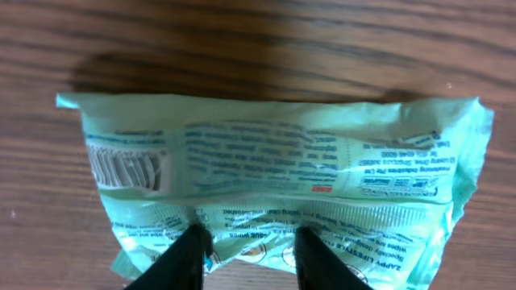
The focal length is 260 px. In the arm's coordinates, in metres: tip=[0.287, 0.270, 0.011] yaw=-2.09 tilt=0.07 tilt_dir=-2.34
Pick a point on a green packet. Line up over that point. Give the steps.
Green packet: pixel (256, 168)
Going straight down, the gripper lands at: (255, 239)
Gap right in the picture ≈ 0.000 m
Gap up in the picture ≈ 0.028 m
Picture right, in the arm's axes = (cos(yaw), sin(yaw)) = (cos(-2.09), sin(-2.09)) = (-0.496, -0.868)
Picture up, in the arm's axes = (-sin(yaw), cos(yaw)) = (0.868, -0.496)
Move = gap right × picture right + gap up × picture up = 0.000 × (-0.496, -0.868) + 0.028 × (0.868, -0.496) = (0.024, -0.014) m
New position = tip + move = (0.287, 0.270) + (0.024, -0.014) = (0.311, 0.256) m
Distance to move = √(0.024² + (-0.014)²) = 0.028 m
Already lined up (within 0.02 m)? 0.028 ≥ 0.02, so no
